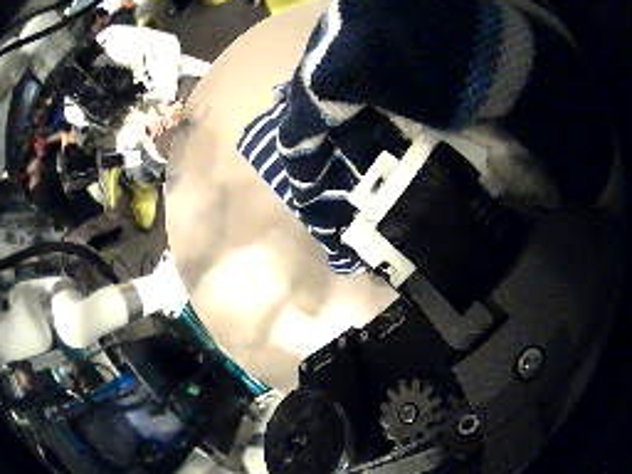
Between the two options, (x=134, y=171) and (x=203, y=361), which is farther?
(x=134, y=171)

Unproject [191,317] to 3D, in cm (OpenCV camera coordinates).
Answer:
(-32.4, 22.5, 41.0)

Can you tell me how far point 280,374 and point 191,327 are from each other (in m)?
0.289

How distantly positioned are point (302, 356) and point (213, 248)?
251mm

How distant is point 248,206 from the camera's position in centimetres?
28.3

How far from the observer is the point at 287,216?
0.901 ft

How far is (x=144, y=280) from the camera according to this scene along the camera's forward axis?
0.320 m

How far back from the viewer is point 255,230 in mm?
286

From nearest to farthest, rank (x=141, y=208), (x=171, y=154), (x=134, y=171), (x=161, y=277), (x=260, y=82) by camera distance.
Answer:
1. (x=260, y=82)
2. (x=171, y=154)
3. (x=161, y=277)
4. (x=134, y=171)
5. (x=141, y=208)

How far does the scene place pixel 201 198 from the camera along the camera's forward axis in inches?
11.66

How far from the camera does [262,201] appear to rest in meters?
0.278

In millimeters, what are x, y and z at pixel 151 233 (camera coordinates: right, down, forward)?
(-1481, -3, 1292)

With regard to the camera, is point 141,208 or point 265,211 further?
point 141,208

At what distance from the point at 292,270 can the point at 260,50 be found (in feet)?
1.373

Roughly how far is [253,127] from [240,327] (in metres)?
0.351

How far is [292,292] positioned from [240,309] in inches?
4.28

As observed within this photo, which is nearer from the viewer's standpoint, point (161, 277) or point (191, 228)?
point (191, 228)

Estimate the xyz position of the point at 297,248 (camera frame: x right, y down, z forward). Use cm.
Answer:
(-2.7, 1.7, 27.8)

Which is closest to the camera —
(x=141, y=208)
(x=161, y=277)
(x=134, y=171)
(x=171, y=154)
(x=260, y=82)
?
(x=260, y=82)

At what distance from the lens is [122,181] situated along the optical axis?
0.848 meters

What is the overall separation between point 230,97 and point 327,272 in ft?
1.161

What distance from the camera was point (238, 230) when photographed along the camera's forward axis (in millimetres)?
291

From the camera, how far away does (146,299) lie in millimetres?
300
